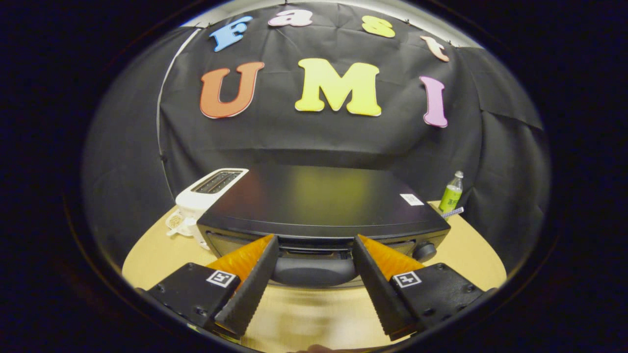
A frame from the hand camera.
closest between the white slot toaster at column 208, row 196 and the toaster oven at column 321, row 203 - the toaster oven
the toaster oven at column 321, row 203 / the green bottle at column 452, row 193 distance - 41.5 centimetres
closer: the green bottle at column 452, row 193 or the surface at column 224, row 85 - the green bottle at column 452, row 193
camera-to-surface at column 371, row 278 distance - 8.2 centimetres
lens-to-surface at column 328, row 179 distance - 29.1 centimetres
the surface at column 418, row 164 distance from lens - 60.4 centimetres
